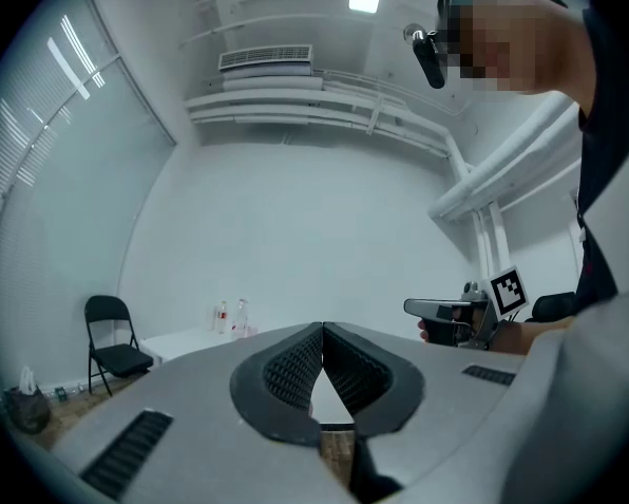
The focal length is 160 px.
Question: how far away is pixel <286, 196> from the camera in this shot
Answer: 1.42 m

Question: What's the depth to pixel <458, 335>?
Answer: 0.18 m

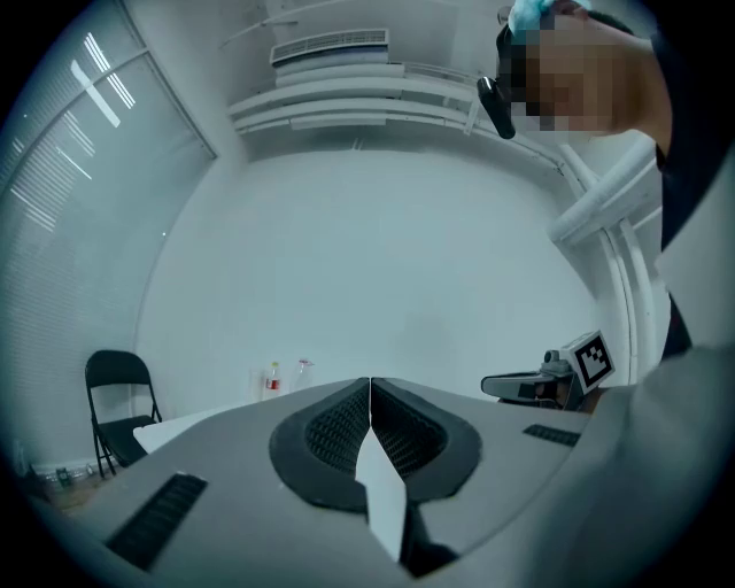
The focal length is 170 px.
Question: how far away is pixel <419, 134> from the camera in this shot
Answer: 1.35 m

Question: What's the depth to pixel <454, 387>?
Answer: 0.71 m

